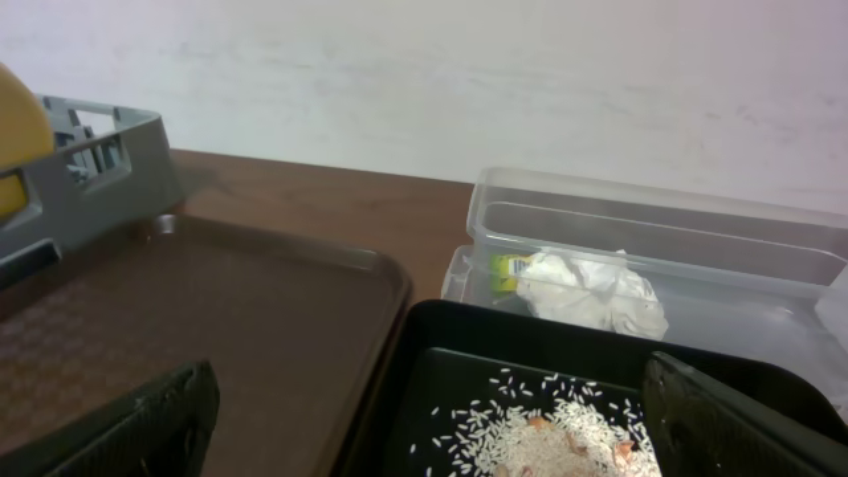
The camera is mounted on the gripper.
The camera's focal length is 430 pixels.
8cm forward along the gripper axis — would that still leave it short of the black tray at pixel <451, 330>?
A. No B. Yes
B

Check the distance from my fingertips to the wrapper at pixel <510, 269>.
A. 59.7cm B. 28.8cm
B

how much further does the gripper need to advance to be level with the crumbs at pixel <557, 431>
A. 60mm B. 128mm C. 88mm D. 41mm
B

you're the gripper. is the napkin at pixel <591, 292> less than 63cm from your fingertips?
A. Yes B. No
A

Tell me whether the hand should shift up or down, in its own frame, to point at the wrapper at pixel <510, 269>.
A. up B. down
B

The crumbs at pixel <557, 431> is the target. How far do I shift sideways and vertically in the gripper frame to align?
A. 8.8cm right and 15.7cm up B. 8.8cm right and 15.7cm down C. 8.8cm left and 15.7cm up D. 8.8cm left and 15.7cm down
B

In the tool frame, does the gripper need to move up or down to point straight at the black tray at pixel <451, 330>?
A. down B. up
A

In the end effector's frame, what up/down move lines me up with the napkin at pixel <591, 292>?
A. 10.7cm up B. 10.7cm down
B

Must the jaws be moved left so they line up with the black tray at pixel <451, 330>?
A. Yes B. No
B

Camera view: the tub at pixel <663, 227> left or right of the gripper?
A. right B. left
A

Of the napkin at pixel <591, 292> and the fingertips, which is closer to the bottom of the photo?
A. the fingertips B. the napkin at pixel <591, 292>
A

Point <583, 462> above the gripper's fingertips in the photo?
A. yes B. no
B

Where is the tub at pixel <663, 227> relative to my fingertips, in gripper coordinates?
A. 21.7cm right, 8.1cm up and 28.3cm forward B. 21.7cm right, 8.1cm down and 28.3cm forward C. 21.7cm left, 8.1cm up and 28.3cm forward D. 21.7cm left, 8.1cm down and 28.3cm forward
B

